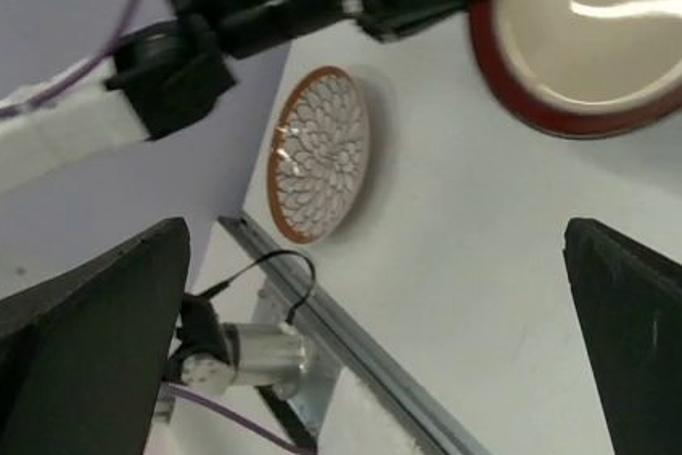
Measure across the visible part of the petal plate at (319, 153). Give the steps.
Actual size ≈ 20.0 cm
Edges: (304, 243), (333, 67)
Size in the image = sqrt((333 - 304)^2 + (243 - 67)^2) = 178 px
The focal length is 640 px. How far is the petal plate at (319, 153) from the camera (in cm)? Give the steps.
Depth = focal length * actual size / size in the image = 640 * 20.0 / 178 = 71.9 cm
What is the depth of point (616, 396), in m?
0.117
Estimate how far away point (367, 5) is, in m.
0.416
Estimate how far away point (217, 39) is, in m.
0.447
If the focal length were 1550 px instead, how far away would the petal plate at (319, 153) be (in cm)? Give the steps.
Depth = focal length * actual size / size in the image = 1550 * 20.0 / 178 = 174.2 cm
